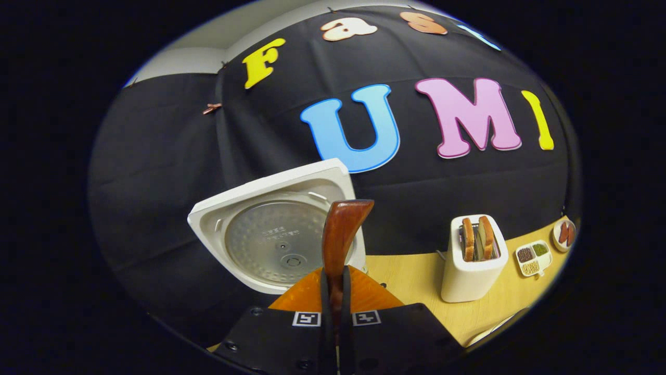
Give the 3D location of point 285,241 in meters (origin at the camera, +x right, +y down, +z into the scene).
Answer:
(-0.073, 0.088, 0.237)

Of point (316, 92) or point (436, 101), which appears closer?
point (436, 101)

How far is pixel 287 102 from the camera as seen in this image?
1.738ft

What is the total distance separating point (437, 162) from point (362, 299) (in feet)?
1.643

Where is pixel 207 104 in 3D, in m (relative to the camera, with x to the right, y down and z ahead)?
(-0.624, -0.488, 0.536)

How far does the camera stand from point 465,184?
412 mm

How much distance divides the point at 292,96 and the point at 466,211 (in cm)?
78.0

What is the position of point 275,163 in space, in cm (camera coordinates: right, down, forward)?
(-21.7, -11.6, 59.2)

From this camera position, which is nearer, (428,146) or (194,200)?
(428,146)

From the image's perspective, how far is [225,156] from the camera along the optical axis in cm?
59.5

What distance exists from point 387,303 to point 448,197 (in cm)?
51.3

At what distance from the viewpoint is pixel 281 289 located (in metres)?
0.243

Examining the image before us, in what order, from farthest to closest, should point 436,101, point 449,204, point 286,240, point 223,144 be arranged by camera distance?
point 223,144, point 449,204, point 436,101, point 286,240

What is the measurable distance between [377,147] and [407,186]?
171mm

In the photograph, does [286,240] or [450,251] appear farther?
[450,251]

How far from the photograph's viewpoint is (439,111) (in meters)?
0.380

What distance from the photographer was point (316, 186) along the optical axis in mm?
202

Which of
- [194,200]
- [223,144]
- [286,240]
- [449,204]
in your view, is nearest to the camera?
[286,240]

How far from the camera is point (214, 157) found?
1.960 ft

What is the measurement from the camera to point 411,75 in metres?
0.367

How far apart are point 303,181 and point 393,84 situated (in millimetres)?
486

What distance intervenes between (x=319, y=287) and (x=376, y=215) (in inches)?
19.71

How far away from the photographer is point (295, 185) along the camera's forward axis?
200 mm
